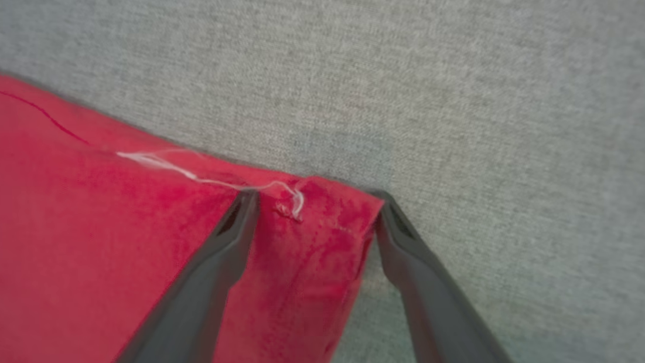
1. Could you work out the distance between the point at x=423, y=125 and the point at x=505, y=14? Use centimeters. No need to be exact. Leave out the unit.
4
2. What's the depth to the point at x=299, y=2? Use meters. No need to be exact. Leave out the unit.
0.09
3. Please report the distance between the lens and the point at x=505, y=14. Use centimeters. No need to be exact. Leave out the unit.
9
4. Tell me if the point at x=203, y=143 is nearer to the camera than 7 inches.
Yes
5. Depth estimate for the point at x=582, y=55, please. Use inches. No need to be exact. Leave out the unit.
3
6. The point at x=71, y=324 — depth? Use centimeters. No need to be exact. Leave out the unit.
12
